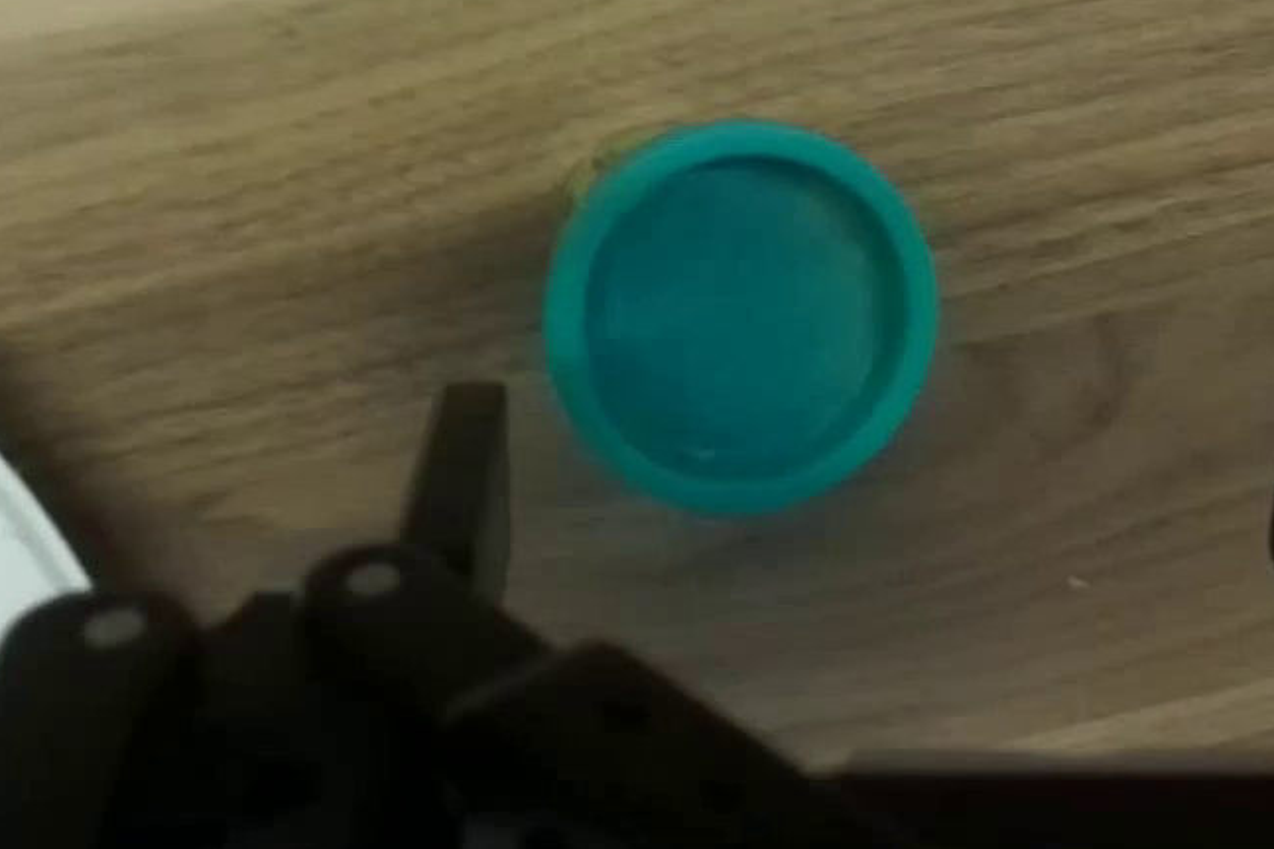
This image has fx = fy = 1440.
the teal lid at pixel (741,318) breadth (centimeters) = 5.1
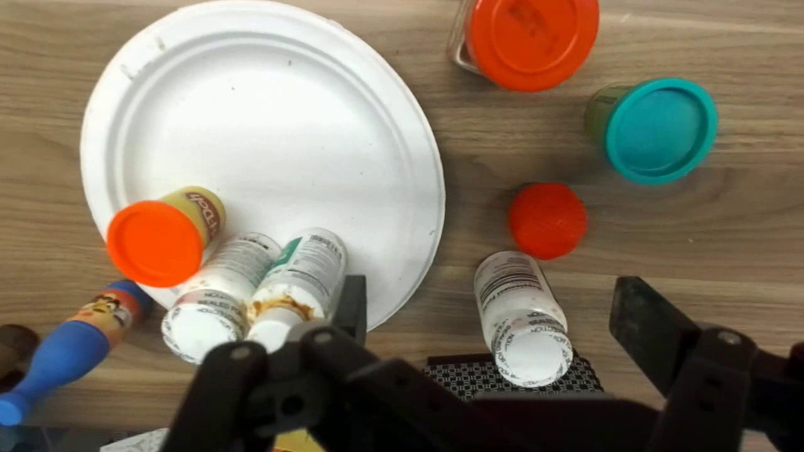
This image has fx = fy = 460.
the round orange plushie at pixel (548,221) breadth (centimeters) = 4.4
